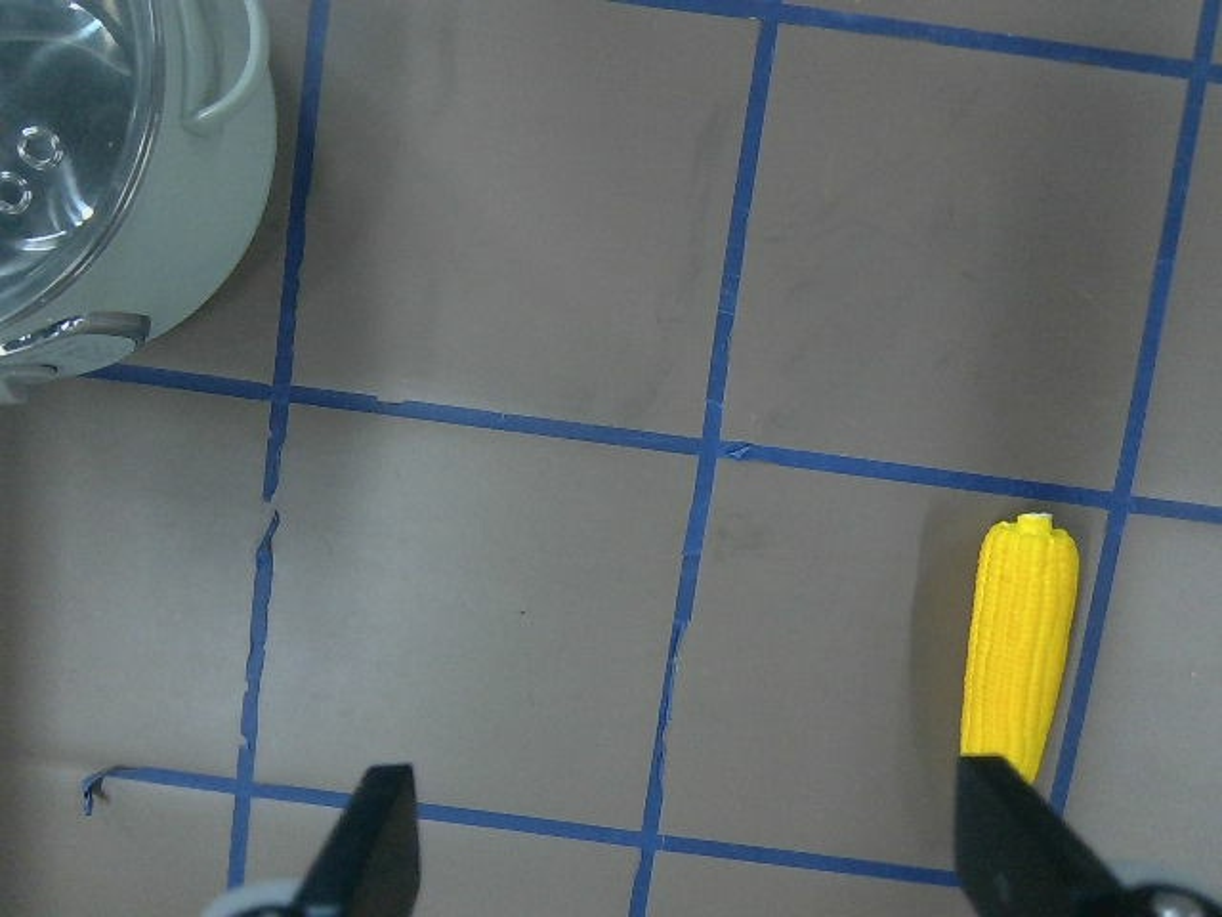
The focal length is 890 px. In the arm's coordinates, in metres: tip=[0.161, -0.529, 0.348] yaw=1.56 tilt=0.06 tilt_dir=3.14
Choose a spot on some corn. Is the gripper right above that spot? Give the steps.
Corn: pixel (1028, 558)
Spot straight below the gripper: (642, 533)
Offset right in the picture ~ 0.200 m
Offset up in the picture ~ -0.012 m
Picture right, in the arm's axes = (cos(yaw), sin(yaw)) = (cos(1.56), sin(1.56)) = (0.011, 1.000)
Picture up, in the arm's axes = (-sin(yaw), cos(yaw)) = (-1.000, 0.011)
Move = offset right * picture right + offset up * picture up = 0.200 * (0.011, 1.000) + (-0.012) * (-1.000, 0.011) = (0.014, 0.200) m
Goal = tip + move = (0.161, -0.529) + (0.014, 0.200) = (0.175, -0.329) m
Length of the move = sqrt(0.014**2 + 0.200**2) = 0.200 m
Lined up (within 0.02 m)? 0.200 >= 0.02, so no
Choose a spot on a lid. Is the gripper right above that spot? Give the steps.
Lid: pixel (79, 62)
Spot straight below the gripper: (642, 533)
Offset right in the picture ~ -0.256 m
Offset up in the picture ~ 0.236 m
Picture right, in the arm's axes = (cos(yaw), sin(yaw)) = (cos(1.56), sin(1.56)) = (0.011, 1.000)
Picture up, in the arm's axes = (-sin(yaw), cos(yaw)) = (-1.000, 0.011)
Move = offset right * picture right + offset up * picture up = -0.256 * (0.011, 1.000) + 0.236 * (-1.000, 0.011) = (-0.239, -0.253) m
Goal = tip + move = (0.161, -0.529) + (-0.239, -0.253) = (-0.078, -0.782) m
Length of the move = sqrt((-0.239)**2 + (-0.253)**2) = 0.348 m
Lined up (within 0.02 m)? 0.348 >= 0.02, so no
